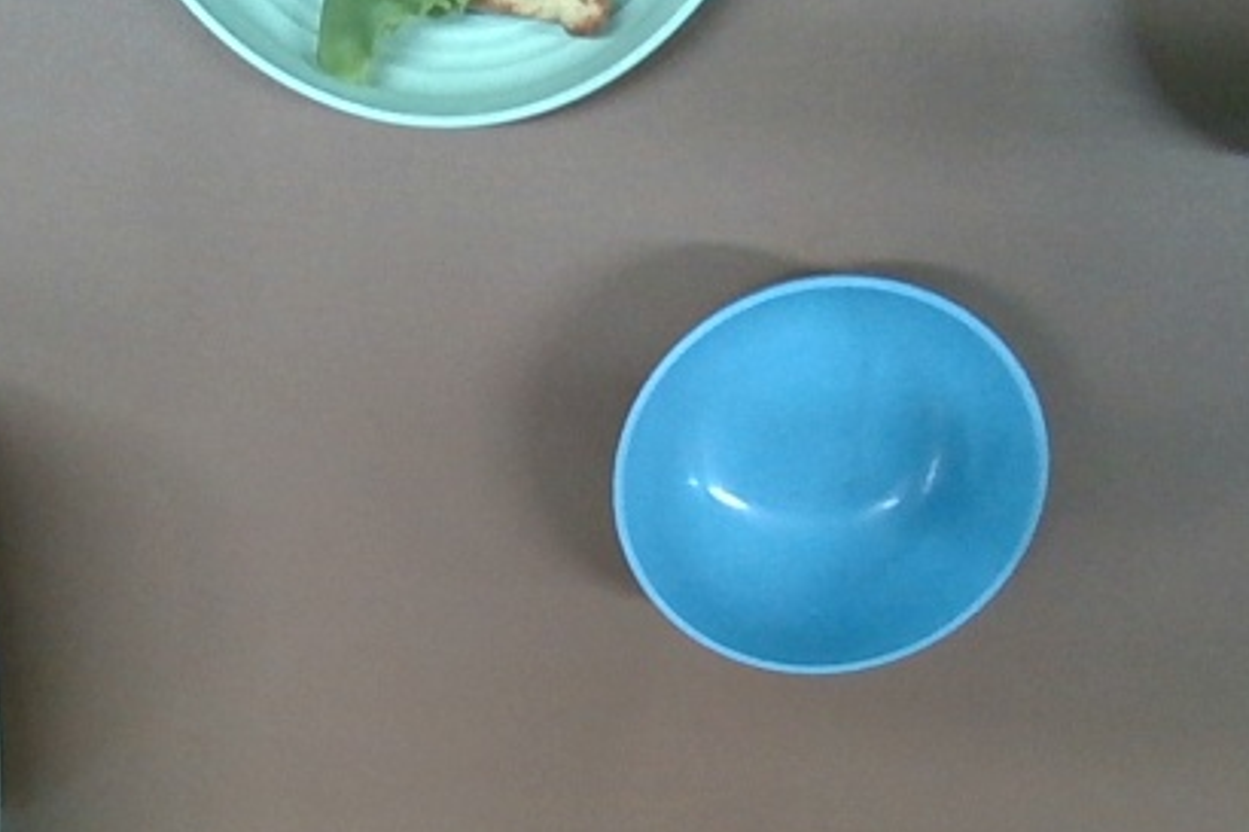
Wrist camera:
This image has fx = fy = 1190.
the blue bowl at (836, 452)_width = 13.3 centimeters
